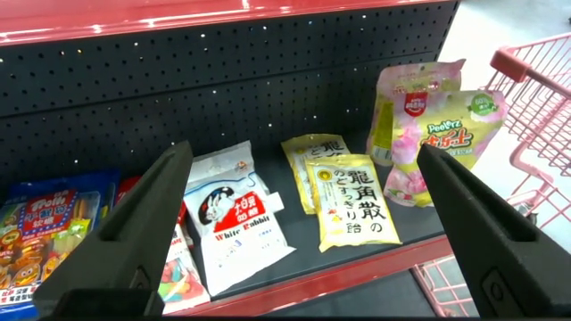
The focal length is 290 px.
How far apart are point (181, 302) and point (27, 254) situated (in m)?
0.241

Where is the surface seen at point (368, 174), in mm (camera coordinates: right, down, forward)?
(155, 16, 555)

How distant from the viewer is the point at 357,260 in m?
0.460

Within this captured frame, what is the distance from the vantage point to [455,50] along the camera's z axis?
211.9 centimetres

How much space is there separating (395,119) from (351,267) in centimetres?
23.9

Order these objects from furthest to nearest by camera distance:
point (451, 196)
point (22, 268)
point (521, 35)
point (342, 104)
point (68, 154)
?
point (521, 35), point (342, 104), point (68, 154), point (22, 268), point (451, 196)

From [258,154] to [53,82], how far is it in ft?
1.172

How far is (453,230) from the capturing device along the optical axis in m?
0.106

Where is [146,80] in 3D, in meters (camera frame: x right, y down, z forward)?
(-0.225, -0.138, 0.471)

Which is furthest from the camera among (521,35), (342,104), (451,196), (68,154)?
(521,35)

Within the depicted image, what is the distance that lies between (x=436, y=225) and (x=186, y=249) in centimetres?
41.5

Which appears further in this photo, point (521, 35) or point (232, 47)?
point (521, 35)

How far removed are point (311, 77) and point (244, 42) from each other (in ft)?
0.478

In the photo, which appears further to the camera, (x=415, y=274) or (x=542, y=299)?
(x=415, y=274)

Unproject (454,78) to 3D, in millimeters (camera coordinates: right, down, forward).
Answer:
(297, -156, 517)

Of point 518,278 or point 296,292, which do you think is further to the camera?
point 296,292

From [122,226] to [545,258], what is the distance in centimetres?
11.4

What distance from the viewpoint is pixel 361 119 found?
0.663 metres

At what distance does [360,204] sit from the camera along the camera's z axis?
1.650ft

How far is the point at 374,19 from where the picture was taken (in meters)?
0.519

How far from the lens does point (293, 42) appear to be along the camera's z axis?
1.652 ft

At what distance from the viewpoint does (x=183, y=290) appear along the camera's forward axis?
416 millimetres

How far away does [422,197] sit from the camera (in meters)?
0.513
